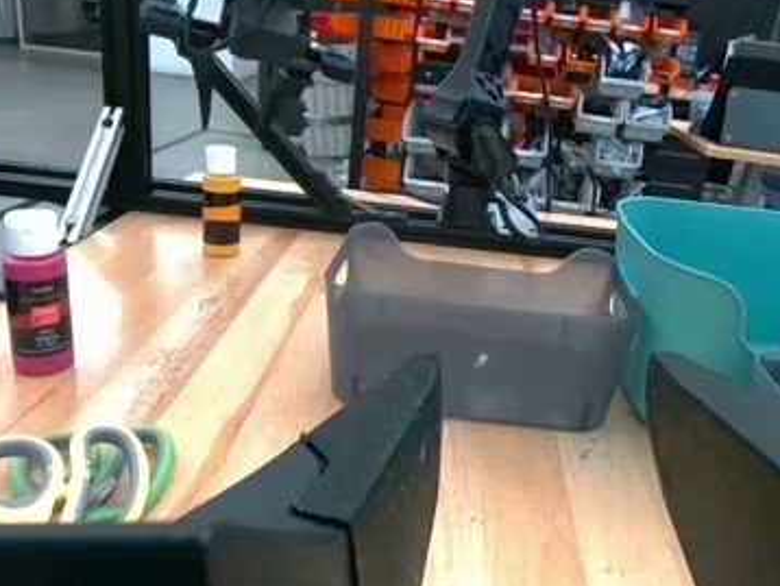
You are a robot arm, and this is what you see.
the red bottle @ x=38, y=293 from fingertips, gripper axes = Left: 272 mm / down: 111 mm / forward: 285 mm.
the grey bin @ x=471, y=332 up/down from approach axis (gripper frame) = Down: 133 mm.
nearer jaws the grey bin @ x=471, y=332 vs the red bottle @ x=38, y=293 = The grey bin.
